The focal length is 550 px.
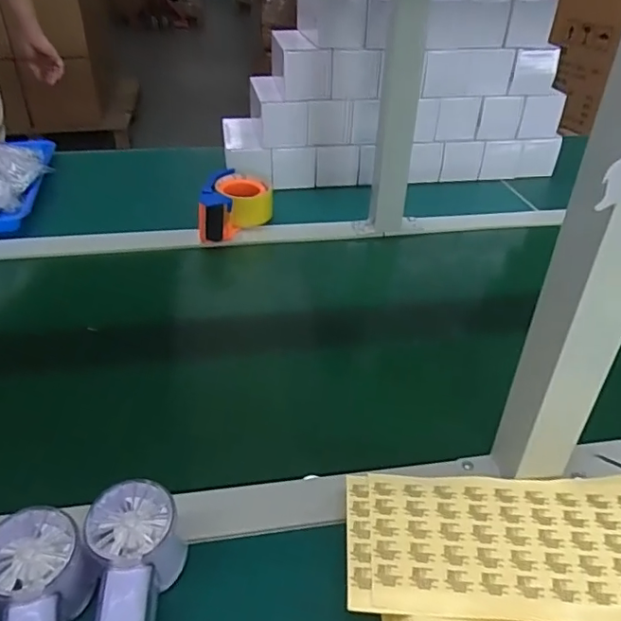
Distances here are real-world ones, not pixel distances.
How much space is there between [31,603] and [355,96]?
2.469ft

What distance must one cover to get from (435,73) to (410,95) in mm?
189

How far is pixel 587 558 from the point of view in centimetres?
35.7

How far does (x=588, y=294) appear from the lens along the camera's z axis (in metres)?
0.319

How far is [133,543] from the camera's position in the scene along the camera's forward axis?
13.30 inches

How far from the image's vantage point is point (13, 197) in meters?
0.817

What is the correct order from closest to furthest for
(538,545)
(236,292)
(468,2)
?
(538,545), (236,292), (468,2)

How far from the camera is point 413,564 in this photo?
351 millimetres

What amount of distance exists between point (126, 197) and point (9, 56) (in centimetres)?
191.4

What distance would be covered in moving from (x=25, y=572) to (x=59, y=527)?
0.028 meters

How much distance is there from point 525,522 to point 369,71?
664 mm

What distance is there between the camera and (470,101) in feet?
2.860

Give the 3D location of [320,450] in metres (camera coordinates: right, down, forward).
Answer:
(0.009, 0.132, 0.517)

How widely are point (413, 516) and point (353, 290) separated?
0.462 metres

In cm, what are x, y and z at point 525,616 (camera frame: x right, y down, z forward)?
(13.1, 18.7, 33.4)

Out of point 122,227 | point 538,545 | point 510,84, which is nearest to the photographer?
point 538,545

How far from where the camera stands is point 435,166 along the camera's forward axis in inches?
36.34

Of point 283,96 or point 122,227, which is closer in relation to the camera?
point 283,96

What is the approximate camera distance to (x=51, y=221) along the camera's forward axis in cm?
88.0

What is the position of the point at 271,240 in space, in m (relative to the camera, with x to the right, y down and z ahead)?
(-0.059, -0.104, 0.818)

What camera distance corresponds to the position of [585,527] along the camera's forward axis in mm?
376

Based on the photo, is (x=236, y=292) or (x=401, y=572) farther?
(x=236, y=292)

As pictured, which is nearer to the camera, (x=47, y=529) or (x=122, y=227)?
(x=47, y=529)
